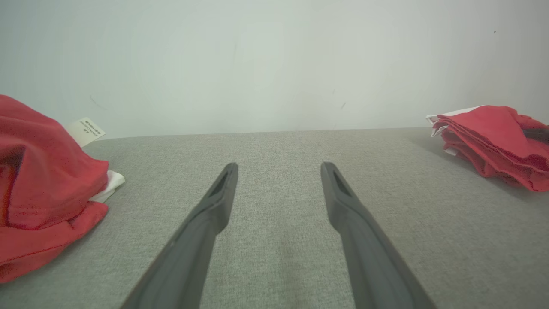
Distance of the point at (466, 163) from the lens (millimetres)?
279 mm.
How far off is the point at (194, 43) from the point at (456, 288) (millimetres)?
522 mm.
Please tell me the depth of the point at (164, 48) as seen from the camera. In millimetres, please.
408 mm.
